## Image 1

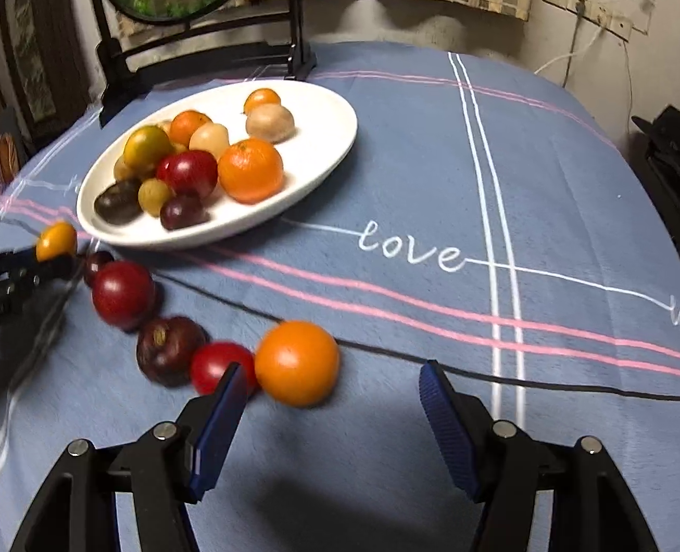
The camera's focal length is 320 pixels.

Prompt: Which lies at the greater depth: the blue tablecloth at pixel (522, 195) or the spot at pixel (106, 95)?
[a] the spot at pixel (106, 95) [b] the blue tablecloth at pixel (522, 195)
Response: a

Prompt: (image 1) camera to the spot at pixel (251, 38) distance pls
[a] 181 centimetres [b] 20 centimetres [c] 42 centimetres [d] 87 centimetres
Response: d

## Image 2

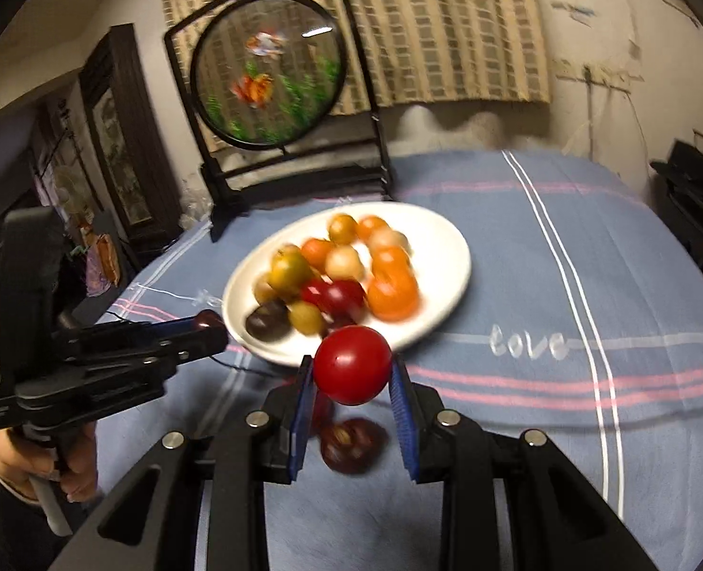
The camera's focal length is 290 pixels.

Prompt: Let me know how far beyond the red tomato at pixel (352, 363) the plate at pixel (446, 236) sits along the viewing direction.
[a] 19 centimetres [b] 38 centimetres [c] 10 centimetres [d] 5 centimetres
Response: a

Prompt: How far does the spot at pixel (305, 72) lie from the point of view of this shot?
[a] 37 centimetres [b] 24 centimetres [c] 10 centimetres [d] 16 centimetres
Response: a

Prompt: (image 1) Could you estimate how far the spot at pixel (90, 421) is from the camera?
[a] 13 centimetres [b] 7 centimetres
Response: a

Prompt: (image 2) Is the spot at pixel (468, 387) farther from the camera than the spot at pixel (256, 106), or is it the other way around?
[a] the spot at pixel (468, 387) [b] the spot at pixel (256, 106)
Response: b

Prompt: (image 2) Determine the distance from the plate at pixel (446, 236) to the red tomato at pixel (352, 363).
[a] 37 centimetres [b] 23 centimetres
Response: b

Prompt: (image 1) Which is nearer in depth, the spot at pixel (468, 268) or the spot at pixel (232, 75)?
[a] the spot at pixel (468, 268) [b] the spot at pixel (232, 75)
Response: a

